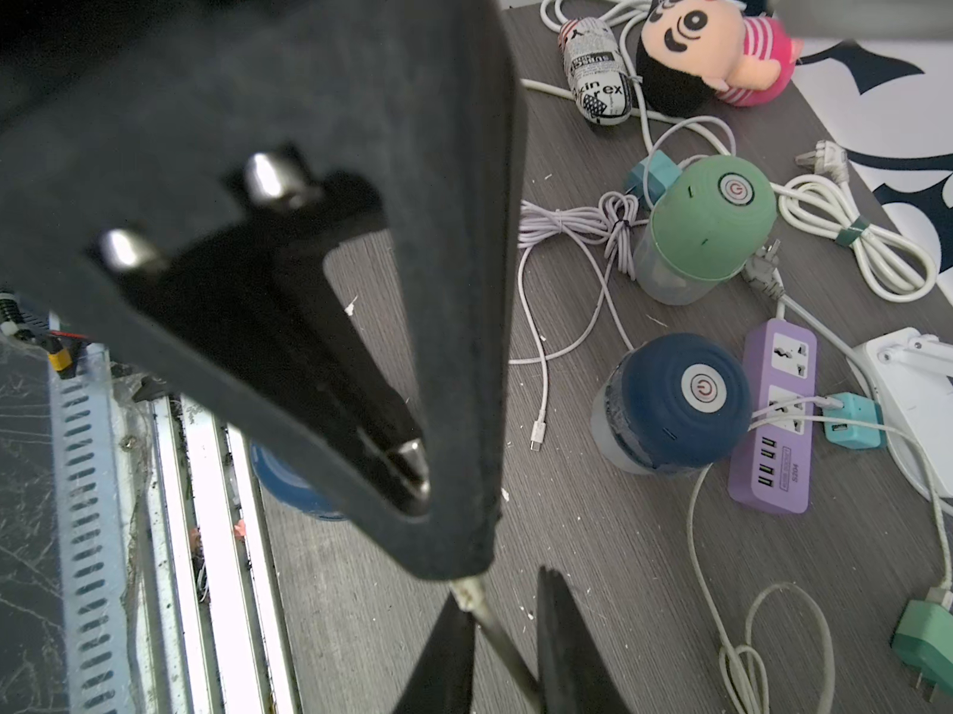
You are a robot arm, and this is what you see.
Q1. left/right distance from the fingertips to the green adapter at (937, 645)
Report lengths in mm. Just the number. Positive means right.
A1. 313

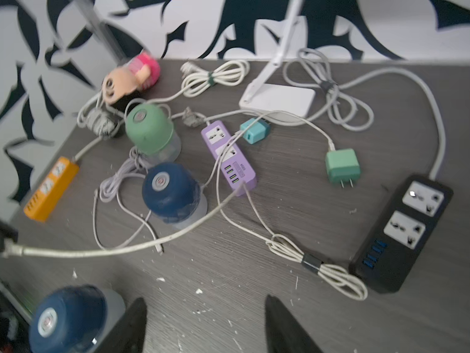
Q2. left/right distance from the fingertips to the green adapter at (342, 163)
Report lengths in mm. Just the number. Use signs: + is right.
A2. 206

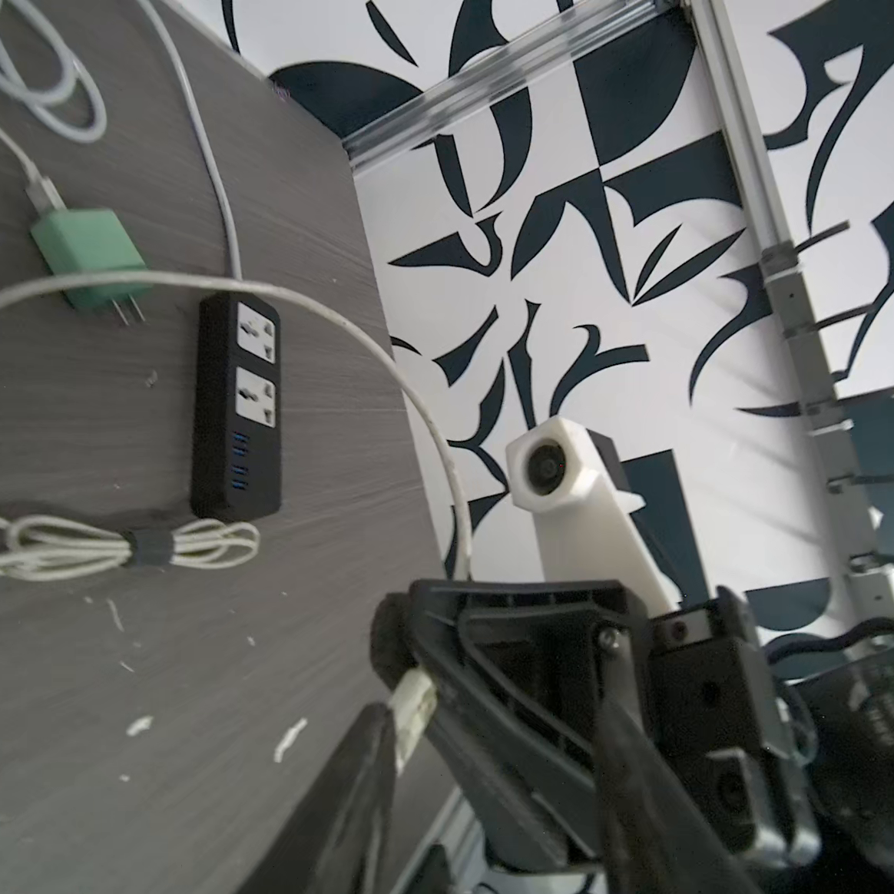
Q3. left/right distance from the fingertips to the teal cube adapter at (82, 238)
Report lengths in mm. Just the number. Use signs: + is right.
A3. -223

